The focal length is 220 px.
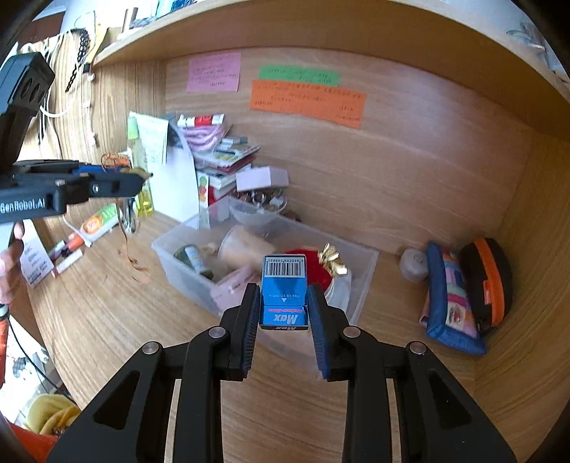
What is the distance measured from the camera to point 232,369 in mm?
62

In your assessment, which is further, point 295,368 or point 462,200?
point 462,200

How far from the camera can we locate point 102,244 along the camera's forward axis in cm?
33.5

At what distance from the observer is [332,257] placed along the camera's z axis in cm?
24.9

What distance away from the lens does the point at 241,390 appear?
0.194m

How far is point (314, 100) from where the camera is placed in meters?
0.320

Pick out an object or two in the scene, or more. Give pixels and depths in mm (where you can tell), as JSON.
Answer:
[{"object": "blue pencil case", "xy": [451, 303], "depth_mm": 229}, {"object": "clear plastic bin", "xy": [371, 260]}, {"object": "black-and-orange pouch", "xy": [488, 281]}, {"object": "gold bow", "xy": [330, 256], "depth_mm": 251}, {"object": "blue staple box", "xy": [284, 290], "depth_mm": 122}, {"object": "pale cylindrical jar", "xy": [242, 246], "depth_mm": 290}]

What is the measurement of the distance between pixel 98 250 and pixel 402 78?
2.025 feet

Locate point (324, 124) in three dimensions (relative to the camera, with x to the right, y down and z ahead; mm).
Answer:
(72, -193, 339)

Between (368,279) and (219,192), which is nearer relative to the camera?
(368,279)

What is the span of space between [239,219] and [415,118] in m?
0.346

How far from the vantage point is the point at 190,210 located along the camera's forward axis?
15.61 inches

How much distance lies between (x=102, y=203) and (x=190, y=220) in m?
0.295

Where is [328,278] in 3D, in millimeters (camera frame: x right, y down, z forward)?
(52, 47, 243)

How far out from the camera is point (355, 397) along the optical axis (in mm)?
47

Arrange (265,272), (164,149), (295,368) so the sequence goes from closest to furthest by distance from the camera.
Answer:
(265,272) → (295,368) → (164,149)

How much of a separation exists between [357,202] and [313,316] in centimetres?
33.2

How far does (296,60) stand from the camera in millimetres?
285
